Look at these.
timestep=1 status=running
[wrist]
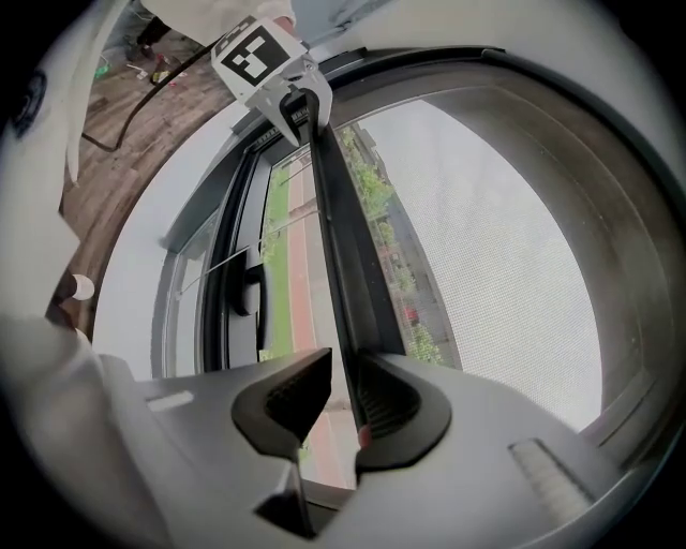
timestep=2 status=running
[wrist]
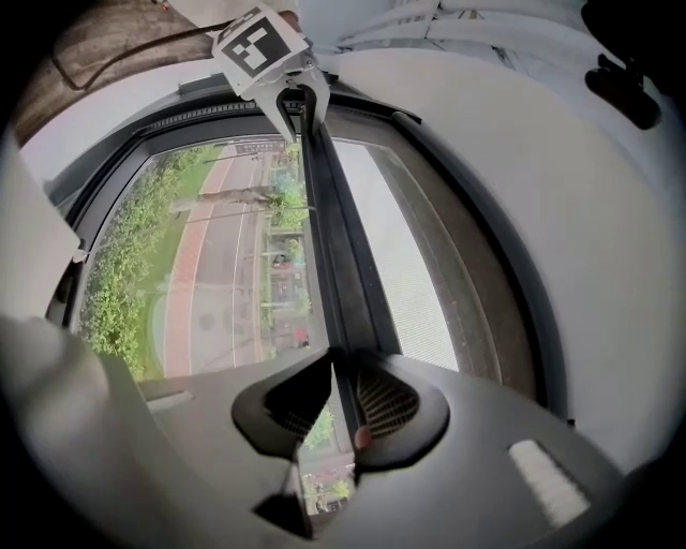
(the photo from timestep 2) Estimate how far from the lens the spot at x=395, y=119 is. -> 35.4 centimeters
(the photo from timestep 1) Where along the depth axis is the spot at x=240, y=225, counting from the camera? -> 26.3 centimeters
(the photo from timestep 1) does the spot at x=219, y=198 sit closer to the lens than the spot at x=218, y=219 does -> Nope
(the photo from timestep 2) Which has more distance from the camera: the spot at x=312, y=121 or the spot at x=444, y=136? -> The spot at x=444, y=136
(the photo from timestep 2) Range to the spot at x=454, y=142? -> 32.6 centimeters
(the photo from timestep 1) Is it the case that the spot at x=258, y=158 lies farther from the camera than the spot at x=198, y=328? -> Yep
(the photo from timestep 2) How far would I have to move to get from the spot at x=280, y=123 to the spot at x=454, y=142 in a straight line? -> 44.1 centimeters
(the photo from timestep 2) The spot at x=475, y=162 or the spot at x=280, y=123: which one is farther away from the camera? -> The spot at x=475, y=162
